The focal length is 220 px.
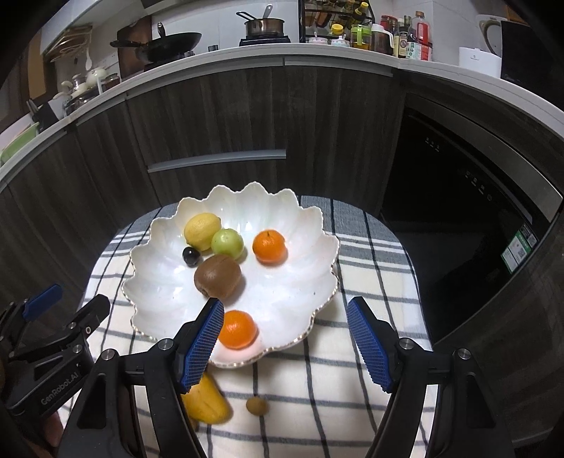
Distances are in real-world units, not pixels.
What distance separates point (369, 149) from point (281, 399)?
799mm

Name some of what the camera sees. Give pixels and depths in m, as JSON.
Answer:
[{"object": "built-in appliance", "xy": [458, 197], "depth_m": 0.373}, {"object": "kiwi", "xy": [218, 276], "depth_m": 0.248}, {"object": "mango", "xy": [204, 402], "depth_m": 0.164}, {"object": "white scalloped bowl", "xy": [159, 278], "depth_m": 0.279}, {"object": "small brown fruit", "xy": [257, 405], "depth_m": 0.174}]

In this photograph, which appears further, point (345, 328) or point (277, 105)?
point (277, 105)

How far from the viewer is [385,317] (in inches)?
10.02

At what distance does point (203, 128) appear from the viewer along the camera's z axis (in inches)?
25.65

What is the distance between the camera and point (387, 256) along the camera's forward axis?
0.324 meters

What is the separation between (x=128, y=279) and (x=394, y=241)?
41.8 centimetres

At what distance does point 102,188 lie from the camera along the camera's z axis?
775 mm

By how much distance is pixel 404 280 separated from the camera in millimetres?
291

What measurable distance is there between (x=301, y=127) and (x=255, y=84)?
217mm

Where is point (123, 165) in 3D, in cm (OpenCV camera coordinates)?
(-70.9, -33.9, 71.2)

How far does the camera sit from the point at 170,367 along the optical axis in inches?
2.45

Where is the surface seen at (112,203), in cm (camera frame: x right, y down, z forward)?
(-90.0, -20.3, 85.2)

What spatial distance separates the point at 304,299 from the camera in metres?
0.261

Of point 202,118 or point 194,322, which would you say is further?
point 202,118

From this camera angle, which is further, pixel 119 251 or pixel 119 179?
pixel 119 179

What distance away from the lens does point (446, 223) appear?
1.426 ft

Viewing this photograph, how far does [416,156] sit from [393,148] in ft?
0.551
